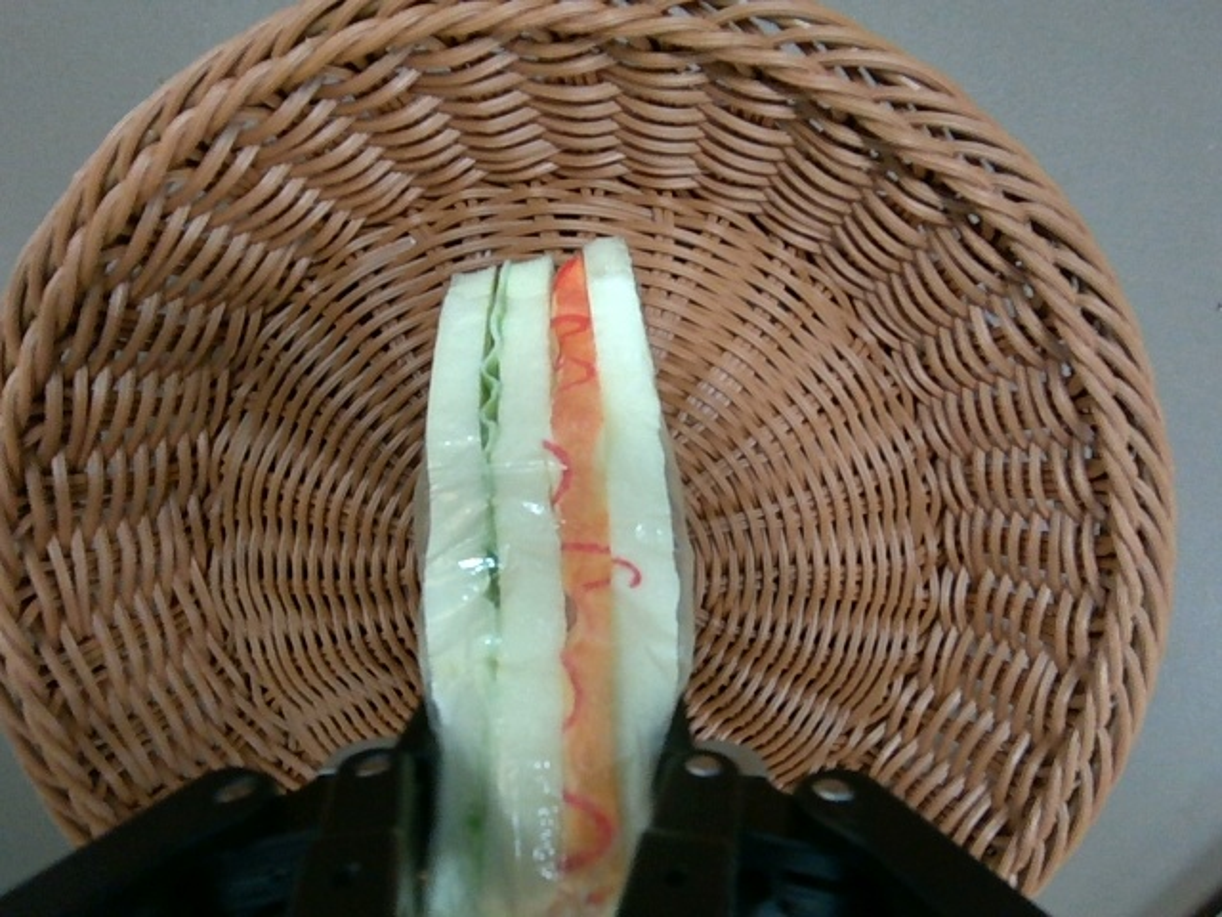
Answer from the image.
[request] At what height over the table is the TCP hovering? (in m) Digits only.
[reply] 0.077
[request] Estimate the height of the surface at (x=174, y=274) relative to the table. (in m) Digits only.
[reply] 0.040
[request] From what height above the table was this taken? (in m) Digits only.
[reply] 0.225
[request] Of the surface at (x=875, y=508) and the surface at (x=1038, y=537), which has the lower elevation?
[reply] surface at (x=875, y=508)
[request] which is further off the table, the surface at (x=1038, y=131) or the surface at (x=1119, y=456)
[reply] surface at (x=1119, y=456)
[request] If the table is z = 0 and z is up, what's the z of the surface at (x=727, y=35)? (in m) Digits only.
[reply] 0.061
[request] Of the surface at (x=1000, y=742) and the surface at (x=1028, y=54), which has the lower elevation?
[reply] surface at (x=1028, y=54)
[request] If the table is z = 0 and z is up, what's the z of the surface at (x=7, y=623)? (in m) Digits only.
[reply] 0.057
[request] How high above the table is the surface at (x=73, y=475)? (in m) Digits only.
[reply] 0.044
